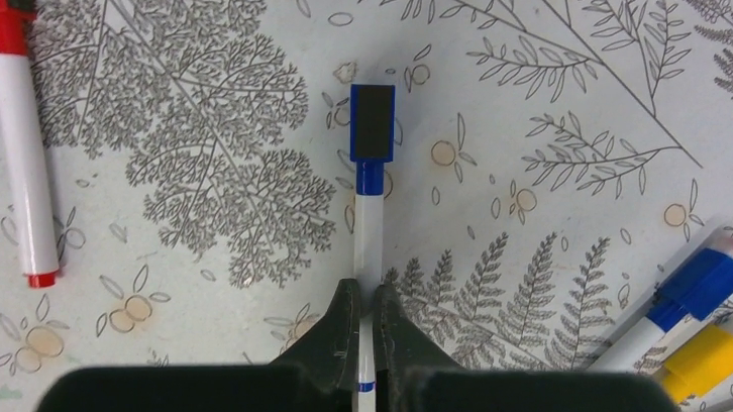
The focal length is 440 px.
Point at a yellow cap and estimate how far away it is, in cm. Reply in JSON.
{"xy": [719, 349], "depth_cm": 15.9}
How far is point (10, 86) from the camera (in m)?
0.128
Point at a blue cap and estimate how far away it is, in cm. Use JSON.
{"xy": [711, 277], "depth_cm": 15.0}
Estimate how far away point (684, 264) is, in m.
0.161
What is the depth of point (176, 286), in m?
0.153
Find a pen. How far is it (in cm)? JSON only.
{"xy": [35, 221], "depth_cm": 13.8}
